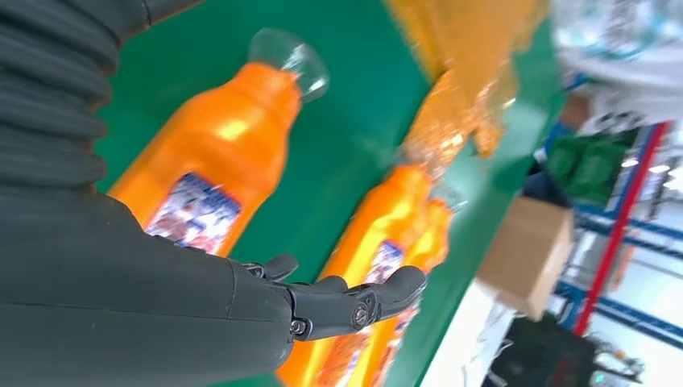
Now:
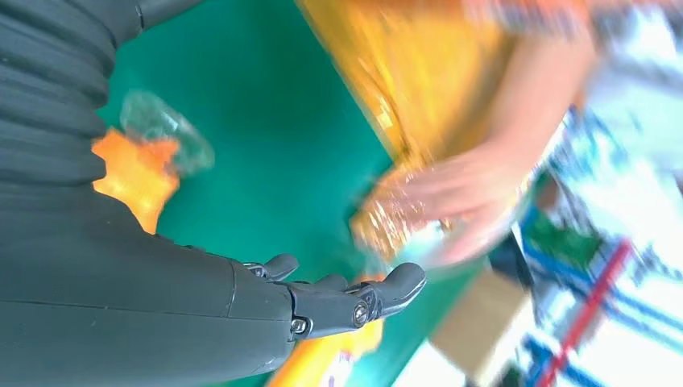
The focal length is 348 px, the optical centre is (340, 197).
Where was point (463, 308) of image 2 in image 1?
[505, 238]
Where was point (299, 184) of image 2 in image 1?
[354, 104]
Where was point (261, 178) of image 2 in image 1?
[322, 98]
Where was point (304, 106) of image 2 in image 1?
[351, 21]
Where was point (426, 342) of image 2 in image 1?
[474, 276]
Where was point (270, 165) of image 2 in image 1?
[329, 84]
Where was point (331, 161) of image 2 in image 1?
[379, 80]
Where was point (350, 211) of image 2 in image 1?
[399, 134]
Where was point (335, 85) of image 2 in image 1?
[375, 0]
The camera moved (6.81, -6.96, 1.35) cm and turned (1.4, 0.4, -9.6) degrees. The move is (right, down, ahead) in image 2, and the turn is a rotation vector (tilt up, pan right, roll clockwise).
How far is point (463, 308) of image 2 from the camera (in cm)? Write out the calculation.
Match in image 1: (505, 238)
Lens distortion: small
Corrected for the turn = (505, 238) rotated by (-1.4, -0.4, 9.6) degrees = (493, 273)
Parallax in y = 273 - 308 = -35 px
Pixels from centre = 273 - 197 = 76 px
Depth = (focal length * move down - pixels from centre * move ahead) / parallax = (348 * (-6.96) - 76 * 1.35) / (-35) = (-2422.08 - 102.6) / (-35) = -2524.68 / (-35) = 72.1 cm
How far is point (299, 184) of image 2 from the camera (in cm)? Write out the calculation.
Match in image 1: (354, 104)
Lens distortion: small
Corrected for the turn = (354, 104) rotated by (-1.4, -0.4, 9.6) degrees = (366, 116)
Parallax in y = 116 - 184 = -68 px
Pixels from centre = 116 - 197 = -81 px
Depth = (focal length * move down - pixels from centre * move ahead) / parallax = (348 * (-6.96) - (-81) * 1.35) / (-68) = (-2422.08 - (-109.35)) / (-68) = -2312.73 / (-68) = 34.0 cm
